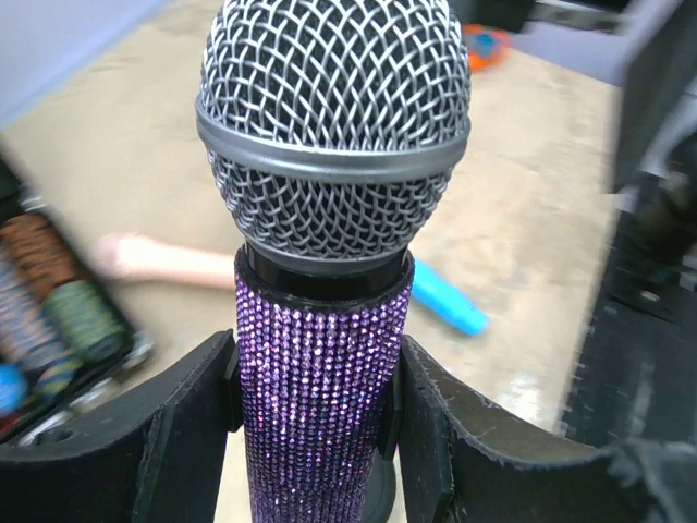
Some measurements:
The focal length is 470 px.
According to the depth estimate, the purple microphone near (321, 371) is 4.0 inches from the camera.
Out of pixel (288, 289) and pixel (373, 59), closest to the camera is pixel (373, 59).
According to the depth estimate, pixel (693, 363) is 18.2 inches from the camera.
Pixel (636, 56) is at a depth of 8.5 inches.
